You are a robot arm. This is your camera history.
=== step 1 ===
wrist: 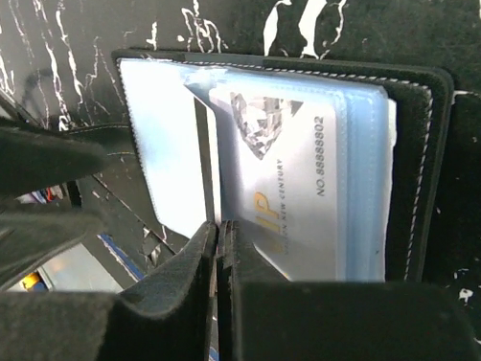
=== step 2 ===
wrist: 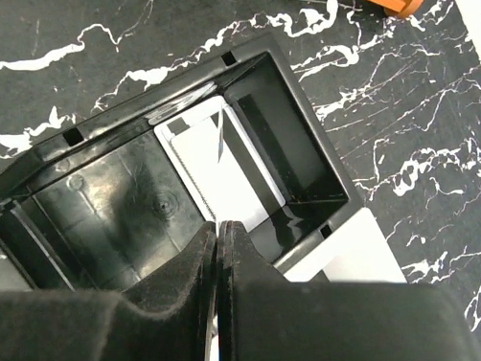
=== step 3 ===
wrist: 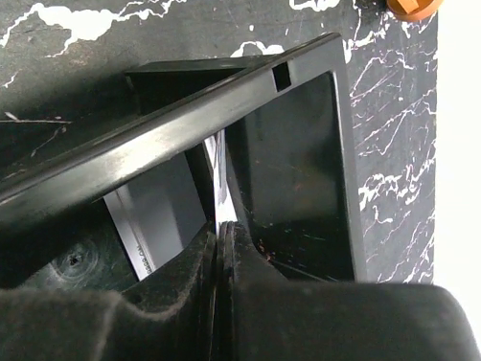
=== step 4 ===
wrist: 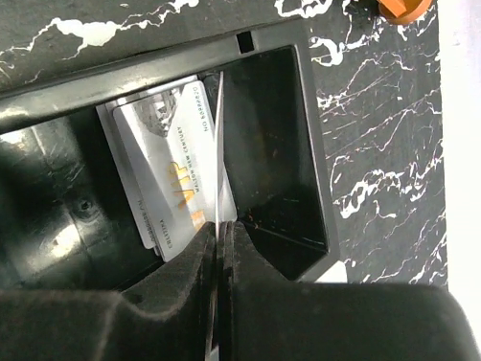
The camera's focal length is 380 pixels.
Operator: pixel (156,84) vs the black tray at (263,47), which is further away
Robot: The black tray at (263,47)
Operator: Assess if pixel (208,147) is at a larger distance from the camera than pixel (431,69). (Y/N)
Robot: N
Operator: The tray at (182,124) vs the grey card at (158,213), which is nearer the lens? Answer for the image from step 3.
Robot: The tray
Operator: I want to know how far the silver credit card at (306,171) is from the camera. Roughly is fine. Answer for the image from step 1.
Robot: 11 cm
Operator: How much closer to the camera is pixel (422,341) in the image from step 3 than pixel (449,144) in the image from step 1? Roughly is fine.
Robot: 6 cm
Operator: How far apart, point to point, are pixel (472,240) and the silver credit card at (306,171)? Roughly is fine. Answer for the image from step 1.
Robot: 5 cm
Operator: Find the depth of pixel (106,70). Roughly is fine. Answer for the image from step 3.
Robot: 15 cm
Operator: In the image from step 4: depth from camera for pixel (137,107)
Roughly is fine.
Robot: 18 cm
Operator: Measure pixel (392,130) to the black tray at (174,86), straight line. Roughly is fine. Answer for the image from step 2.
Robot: 24 cm
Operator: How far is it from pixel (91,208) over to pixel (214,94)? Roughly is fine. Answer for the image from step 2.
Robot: 12 cm
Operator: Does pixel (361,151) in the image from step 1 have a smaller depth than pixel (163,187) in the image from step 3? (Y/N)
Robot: Y
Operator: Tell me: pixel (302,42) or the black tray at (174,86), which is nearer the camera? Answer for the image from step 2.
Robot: The black tray at (174,86)
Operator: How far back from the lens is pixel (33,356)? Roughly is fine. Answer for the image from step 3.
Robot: 3 cm
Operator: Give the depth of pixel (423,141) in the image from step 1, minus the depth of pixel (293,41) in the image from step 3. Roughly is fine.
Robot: -13 cm
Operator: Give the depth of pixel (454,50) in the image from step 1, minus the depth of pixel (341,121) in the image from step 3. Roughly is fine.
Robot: -4 cm
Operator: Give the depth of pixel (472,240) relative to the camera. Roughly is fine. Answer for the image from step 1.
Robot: 10 cm
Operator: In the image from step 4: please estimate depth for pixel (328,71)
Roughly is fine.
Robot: 29 cm
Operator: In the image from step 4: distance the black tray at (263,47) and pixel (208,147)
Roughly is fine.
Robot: 8 cm
